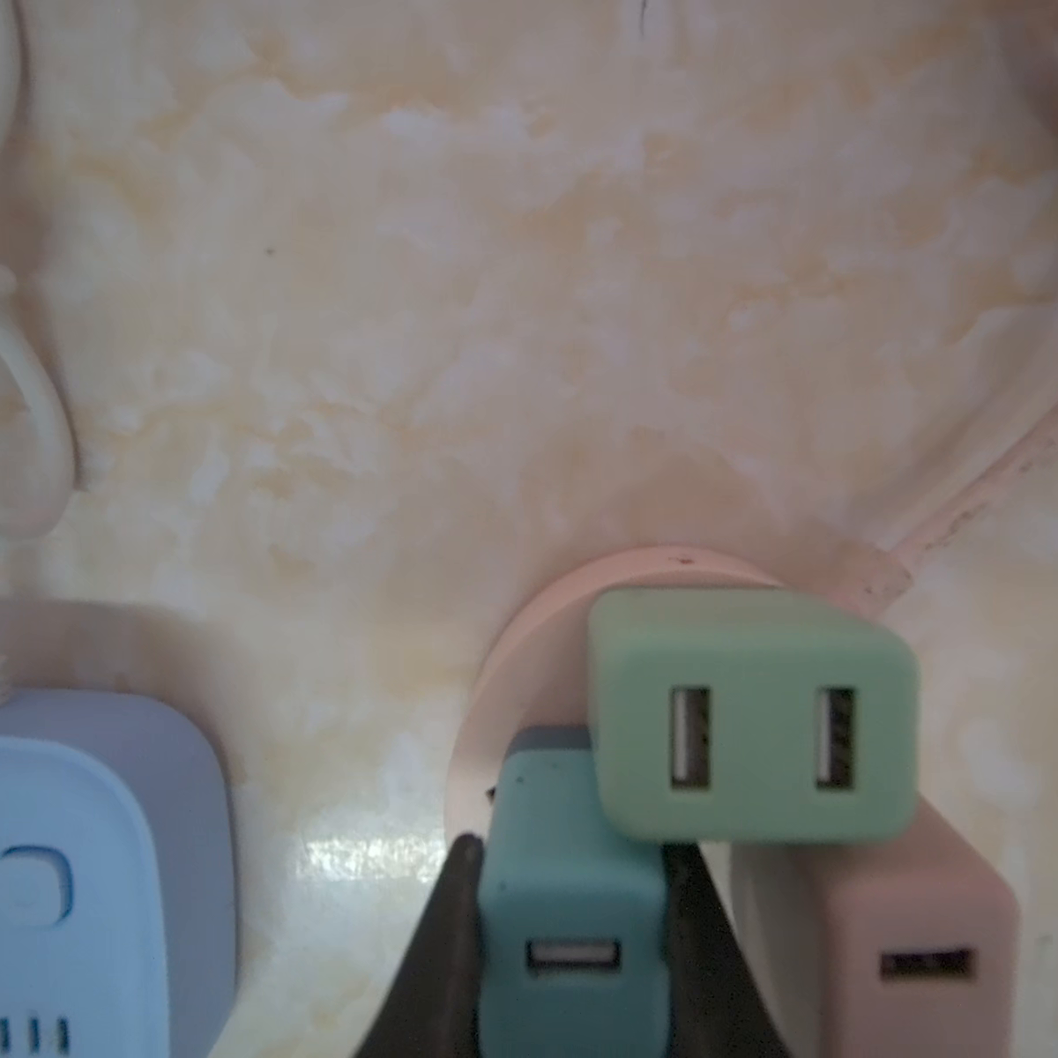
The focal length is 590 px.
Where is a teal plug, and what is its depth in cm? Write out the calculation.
Position in the image: (569, 883)
Endpoints: (478, 893), (666, 892)
Size in the image = sqrt((666 - 478)**2 + (893 - 892)**2) = 188 px
Actual size ~ 2.3 cm
Distance = focal length * actual size / size in the image = 590 * 2.3 / 188 = 7.2 cm
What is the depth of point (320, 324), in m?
0.123
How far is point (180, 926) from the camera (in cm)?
12.0
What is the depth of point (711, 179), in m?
0.121
